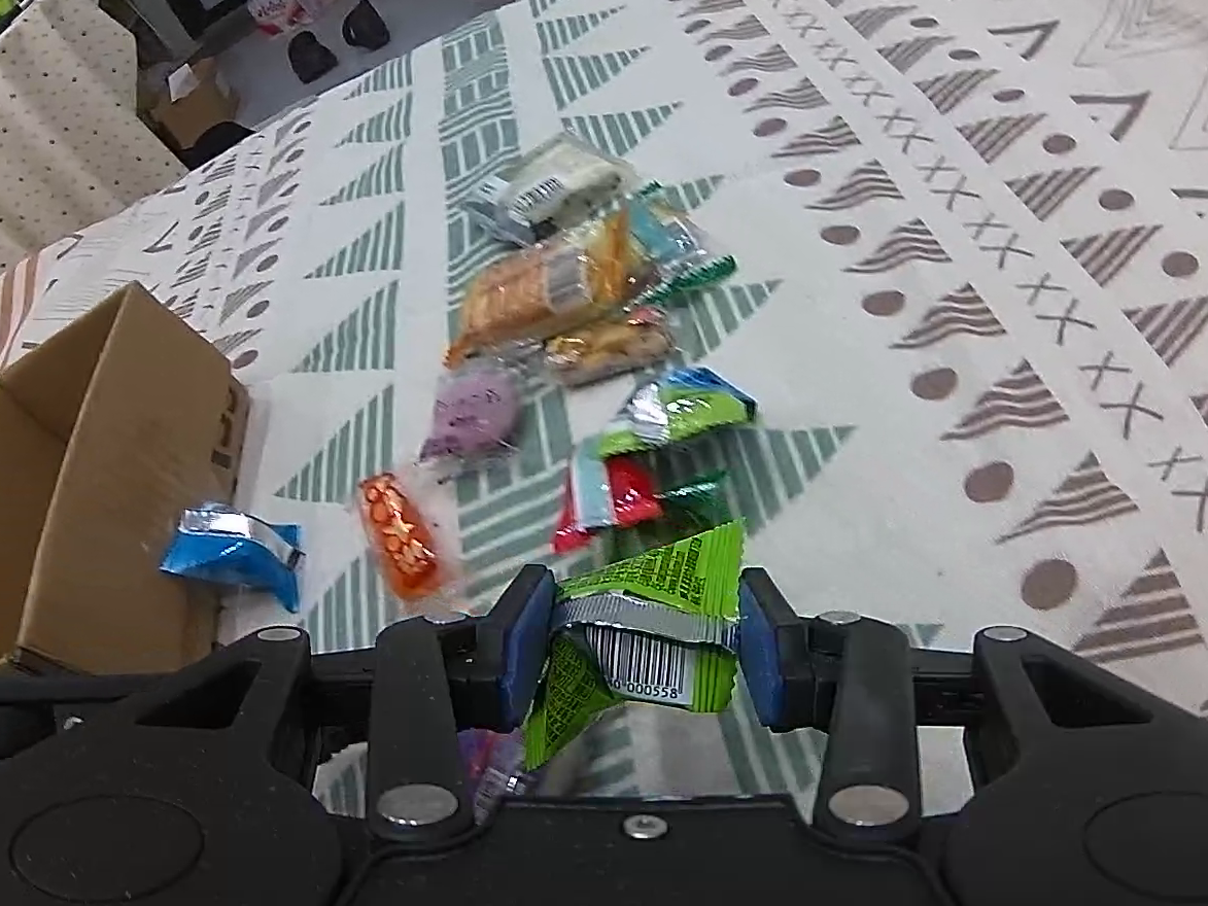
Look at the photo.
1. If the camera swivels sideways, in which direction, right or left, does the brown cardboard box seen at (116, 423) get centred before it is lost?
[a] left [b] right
a
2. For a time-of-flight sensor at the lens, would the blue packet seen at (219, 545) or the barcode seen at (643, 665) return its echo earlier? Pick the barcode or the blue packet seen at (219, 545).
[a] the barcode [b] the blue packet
a
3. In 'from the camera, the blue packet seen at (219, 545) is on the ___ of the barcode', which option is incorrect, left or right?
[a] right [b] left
a
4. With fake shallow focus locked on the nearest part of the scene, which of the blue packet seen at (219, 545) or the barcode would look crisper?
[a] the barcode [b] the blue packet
a
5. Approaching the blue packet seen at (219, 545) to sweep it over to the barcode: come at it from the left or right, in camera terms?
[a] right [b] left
b
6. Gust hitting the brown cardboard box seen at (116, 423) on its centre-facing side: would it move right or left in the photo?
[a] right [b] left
b
